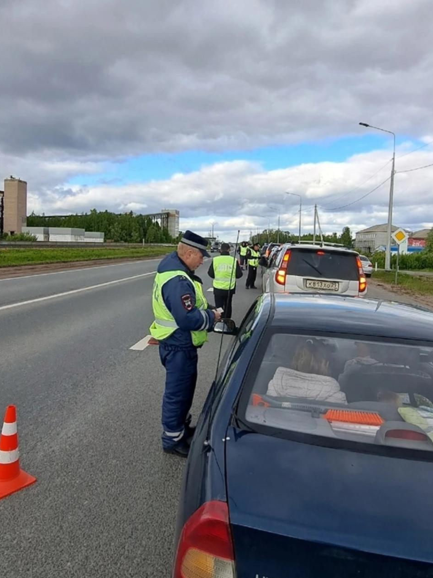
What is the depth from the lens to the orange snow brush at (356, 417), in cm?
246.3
